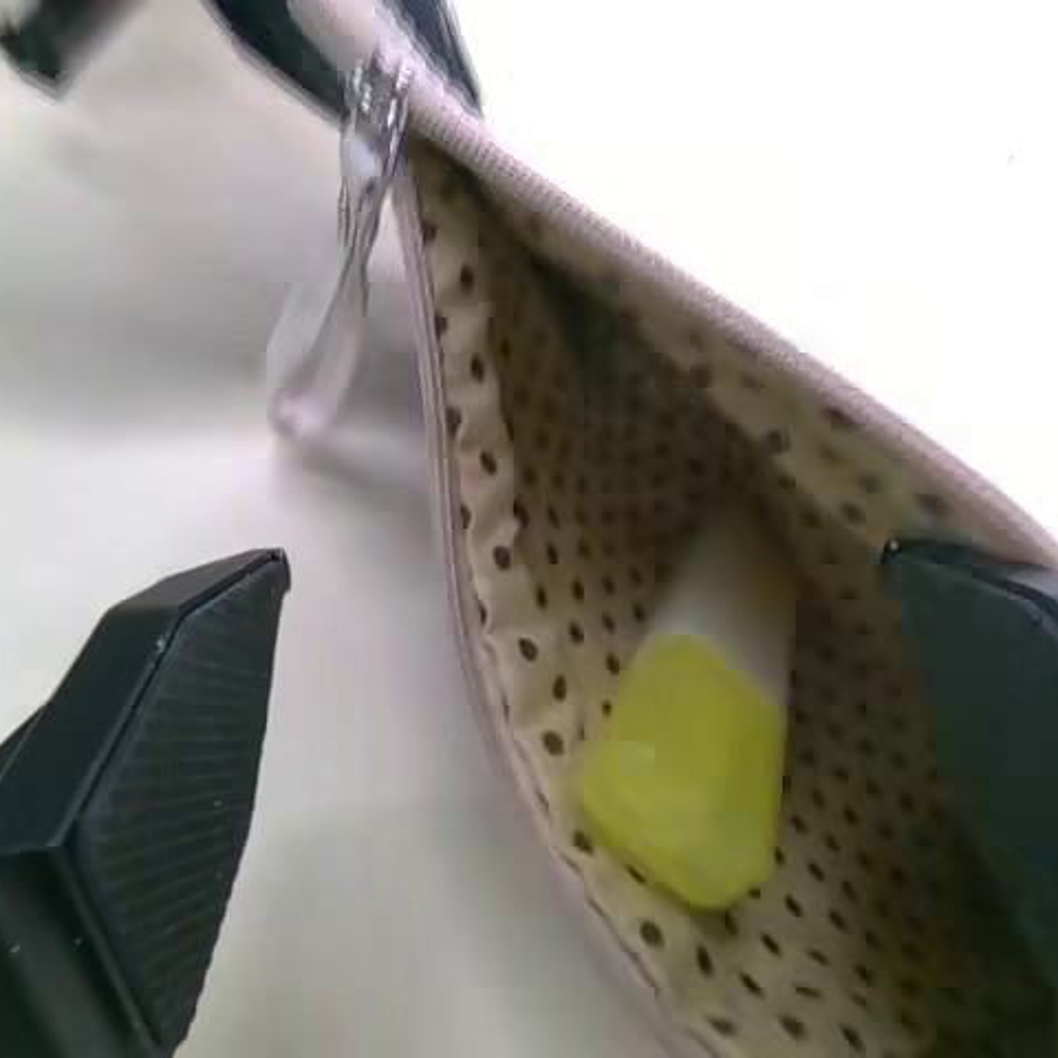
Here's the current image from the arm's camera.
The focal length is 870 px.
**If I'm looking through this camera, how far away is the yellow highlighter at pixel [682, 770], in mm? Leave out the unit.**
126

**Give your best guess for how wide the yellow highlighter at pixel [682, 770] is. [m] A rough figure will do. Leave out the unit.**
0.03

